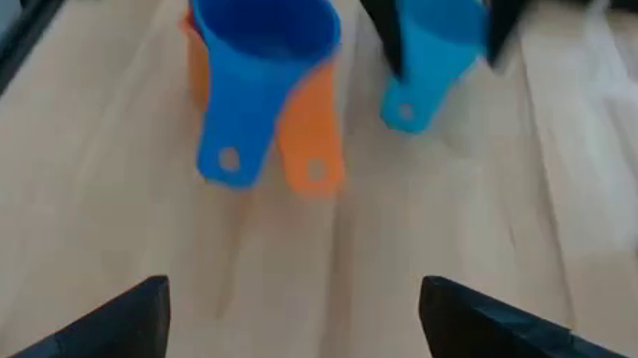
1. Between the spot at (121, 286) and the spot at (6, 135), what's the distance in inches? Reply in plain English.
Around 4.3 inches.
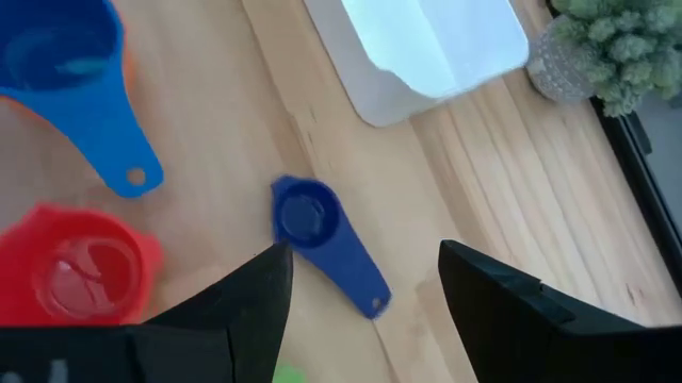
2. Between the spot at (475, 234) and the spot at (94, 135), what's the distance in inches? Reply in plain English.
Around 12.5 inches.
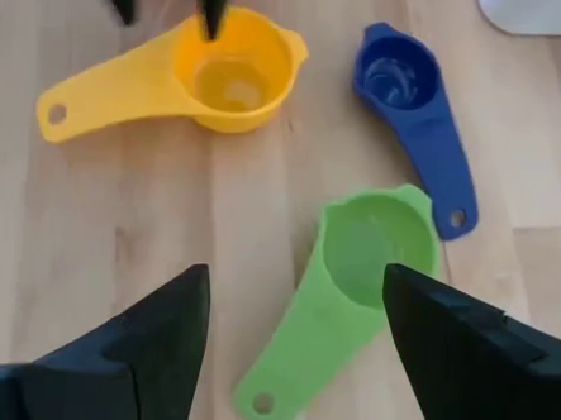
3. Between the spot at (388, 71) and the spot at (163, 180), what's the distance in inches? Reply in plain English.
Around 6.1 inches.
